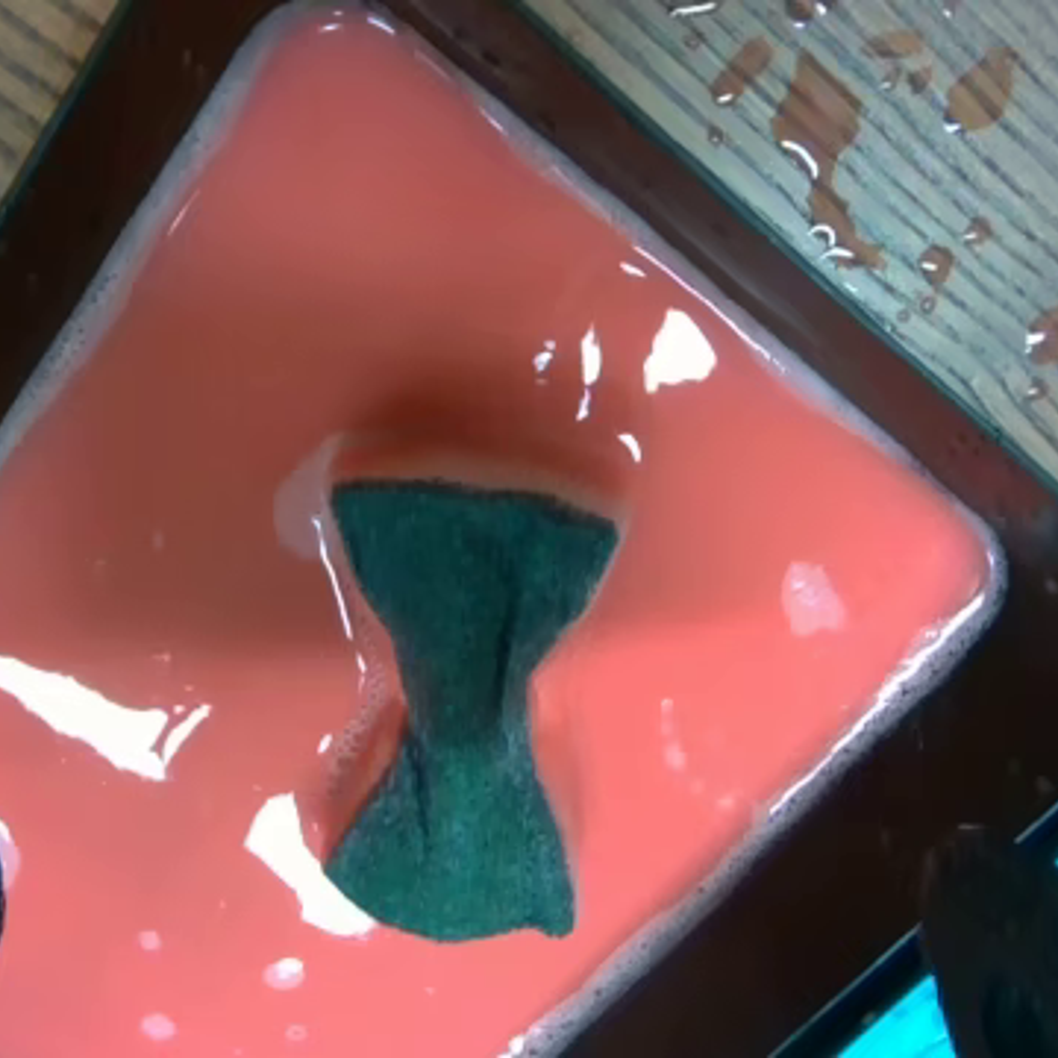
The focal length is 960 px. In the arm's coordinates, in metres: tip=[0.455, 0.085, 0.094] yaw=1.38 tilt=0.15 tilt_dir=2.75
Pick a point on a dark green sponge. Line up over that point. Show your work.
Dark green sponge: pixel (477, 562)
Going straight down, the gripper lands at: (448, 609)
Error right in the picture ≈ 0.005 m
Error up in the picture ≈ 0.009 m
Picture right, in the arm's axes = (cos(yaw), sin(yaw)) = (cos(1.38), sin(1.38)) = (0.190, 0.982)
Picture up, in the arm's axes = (-sin(yaw), cos(yaw)) = (-0.982, 0.190)
Move = error right * picture right + error up * picture up = 0.005 * (0.190, 0.982) + 0.009 * (-0.982, 0.190) = (-0.008, 0.007) m
New position = tip + move = (0.455, 0.085) + (-0.008, 0.007) = (0.447, 0.092) m
Distance to move = sqrt((-0.008)^2 + 0.007^2) = 0.011 m
Already lined up (within 0.02 m)? 0.011 < 0.02, so yes
